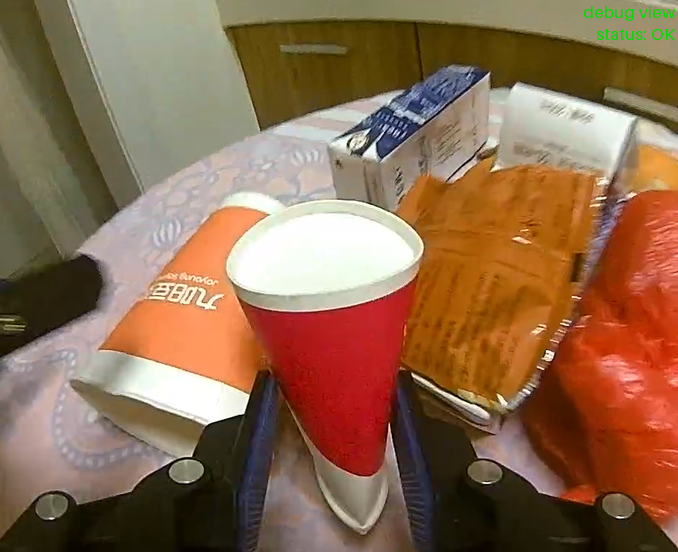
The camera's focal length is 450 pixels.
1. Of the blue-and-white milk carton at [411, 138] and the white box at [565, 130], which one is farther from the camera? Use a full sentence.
As for the white box at [565, 130] and the blue-and-white milk carton at [411, 138], the farther away is the blue-and-white milk carton.
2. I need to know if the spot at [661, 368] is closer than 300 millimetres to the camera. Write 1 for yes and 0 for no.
1
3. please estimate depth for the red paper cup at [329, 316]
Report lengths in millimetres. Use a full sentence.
From the viewpoint of this photo, the red paper cup at [329, 316] is 96 millimetres away.
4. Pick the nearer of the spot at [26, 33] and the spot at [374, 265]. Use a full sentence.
Of the spot at [26, 33] and the spot at [374, 265], the one in front from the camera's view is the spot at [374, 265].
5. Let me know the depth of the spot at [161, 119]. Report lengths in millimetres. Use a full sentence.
In camera coordinates, the spot at [161, 119] has a depth of 686 millimetres.
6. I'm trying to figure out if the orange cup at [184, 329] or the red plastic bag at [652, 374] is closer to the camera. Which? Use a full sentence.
In the comparison between the orange cup at [184, 329] and the red plastic bag at [652, 374], the closer to the camera is the red plastic bag.
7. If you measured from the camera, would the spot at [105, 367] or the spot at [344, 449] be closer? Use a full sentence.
Checking the spot at [105, 367] against the spot at [344, 449], the one with less depth is the spot at [344, 449].
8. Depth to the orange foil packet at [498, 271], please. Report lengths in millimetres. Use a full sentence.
Along the camera's viewing axis, the orange foil packet at [498, 271] is 130 millimetres out.
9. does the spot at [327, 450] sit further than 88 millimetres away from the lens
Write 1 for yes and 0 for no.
1
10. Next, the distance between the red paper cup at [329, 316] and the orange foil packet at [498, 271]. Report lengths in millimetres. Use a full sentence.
The distance separating the red paper cup at [329, 316] and the orange foil packet at [498, 271] is roughly 61 millimetres.
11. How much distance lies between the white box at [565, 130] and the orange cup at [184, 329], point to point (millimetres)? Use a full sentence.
From the white box at [565, 130] to the orange cup at [184, 329] it is 160 millimetres.
